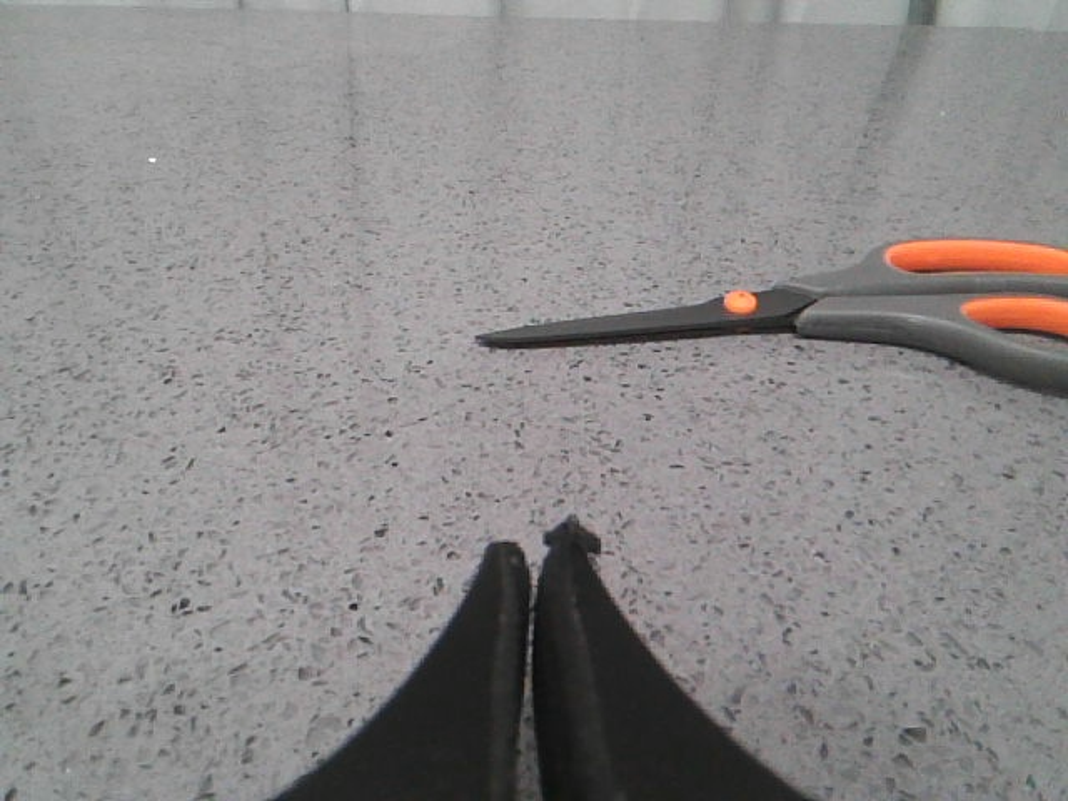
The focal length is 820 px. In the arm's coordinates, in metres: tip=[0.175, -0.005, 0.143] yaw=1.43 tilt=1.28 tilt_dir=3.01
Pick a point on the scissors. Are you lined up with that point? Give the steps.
Scissors: pixel (943, 296)
Spot straight below the gripper: (524, 754)
Error right in the image ≈ 0.127 m
Error up in the image ≈ 0.144 m
Image right, in the arm's axes = (cos(yaw), sin(yaw)) = (cos(1.43), sin(1.43)) = (0.140, 0.990)
Image up, in the arm's axes = (-sin(yaw), cos(yaw)) = (-0.990, 0.140)
Move = error right · image right + error up · image up = 0.127 · (0.140, 0.990) + 0.144 · (-0.990, 0.140) = (-0.125, 0.146) m
Goal = tip + move = (0.175, -0.005) + (-0.125, 0.146) = (0.050, 0.141) m
Distance to move = √((-0.125)² + 0.146²) = 0.192 m
Lined up (within 0.02 m)? 0.192 ≥ 0.02, so no
